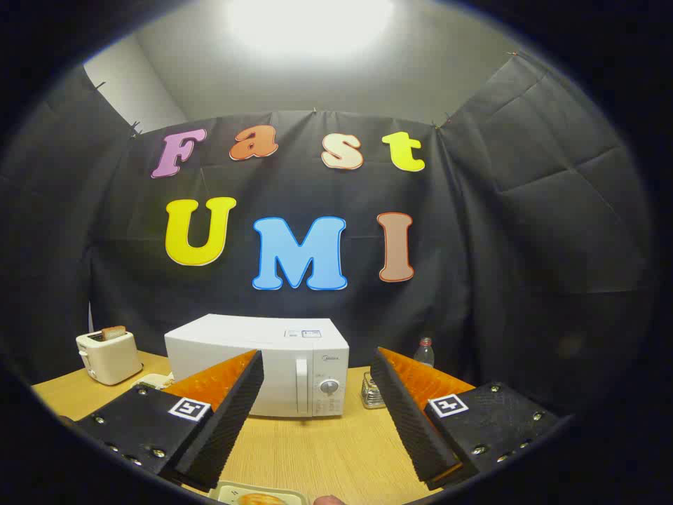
farther from camera (pixel (x=174, y=252) vs pixel (x=290, y=358)) ... Pixel (x=174, y=252)
depth of pixel (x=456, y=351) ... 709 mm
viewer distance to pixel (x=475, y=380) ... 596 mm
pixel (x=381, y=421) observed depth ... 381 mm
pixel (x=174, y=252) to pixel (x=440, y=137) dist ... 1344 mm
pixel (x=440, y=137) camera depth ... 929 mm
